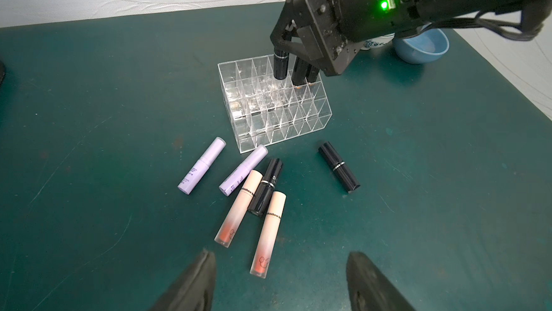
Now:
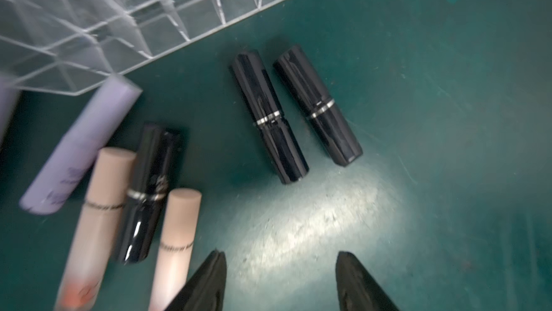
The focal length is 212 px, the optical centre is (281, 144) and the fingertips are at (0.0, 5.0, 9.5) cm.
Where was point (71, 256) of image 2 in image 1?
[230, 212]
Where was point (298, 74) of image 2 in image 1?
[329, 151]
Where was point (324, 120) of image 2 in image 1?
[340, 169]
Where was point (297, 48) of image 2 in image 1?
[328, 142]
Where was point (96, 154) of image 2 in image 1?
[249, 172]
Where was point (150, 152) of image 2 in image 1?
[272, 169]
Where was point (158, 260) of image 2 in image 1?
[266, 220]
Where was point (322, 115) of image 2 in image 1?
[339, 167]
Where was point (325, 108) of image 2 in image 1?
[340, 164]
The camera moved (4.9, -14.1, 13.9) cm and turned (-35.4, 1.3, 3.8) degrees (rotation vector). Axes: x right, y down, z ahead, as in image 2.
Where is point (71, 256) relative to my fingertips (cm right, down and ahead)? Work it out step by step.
Same point in image 1: (230, 212)
Lens distortion: small
Corrected for the turn = (230, 212) rotated by (35.4, -1.3, -3.8) degrees = (225, 80)
Disparity in y = 80 - 256 = -176 px
Pixels from centre = 80 - 144 = -64 px
Depth = (focal length × move down - pixels from centre × move ahead) / disparity = (212 × (-14.1) - (-64) × 13.9) / (-176) = (-2989.2 - (-889.6)) / (-176) = -2099.6 / (-176) = 11.9 cm
Right of the camera ≈ -11.8 cm
Down from the camera ≈ 5.9 cm
Offset = (right, down, depth) - fingertips = (-11.8, 5.9, 11.9) - (0.0, 5.0, 9.5) = (-11.8, 0.9, 2.4) cm
Between the fingers? no
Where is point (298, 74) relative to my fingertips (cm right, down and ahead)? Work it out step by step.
Same point in image 1: (329, 151)
Lens distortion: small
Corrected for the turn = (329, 151) rotated by (35.4, -1.3, -3.8) degrees = (328, 0)
Disparity in y = 0 - 74 = -74 px
Pixels from centre = 0 - 144 = -144 px
Depth = (focal length × move down - pixels from centre × move ahead) / disparity = (212 × (-14.1) - (-144) × 13.9) / (-74) = (-2989.2 - (-2001.6)) / (-74) = -987.6 / (-74) = 13.3 cm
Right of the camera ≈ 1.1 cm
Down from the camera ≈ -4.1 cm
Offset = (right, down, depth) - fingertips = (1.1, -4.1, 13.3) - (0.0, 5.0, 9.5) = (1.1, -9.1, 3.8) cm
Between the fingers? no
